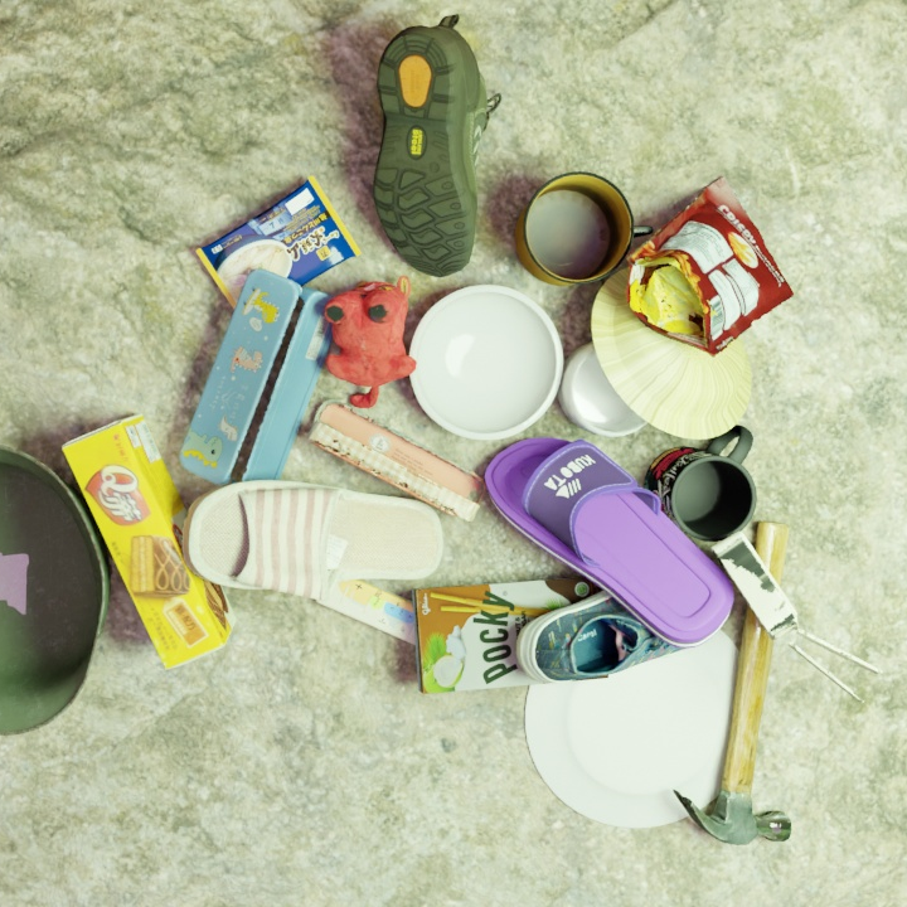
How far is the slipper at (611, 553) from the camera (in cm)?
107.3
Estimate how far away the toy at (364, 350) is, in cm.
111.9
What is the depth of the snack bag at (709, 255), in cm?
108.3
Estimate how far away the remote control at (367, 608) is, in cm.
116.5
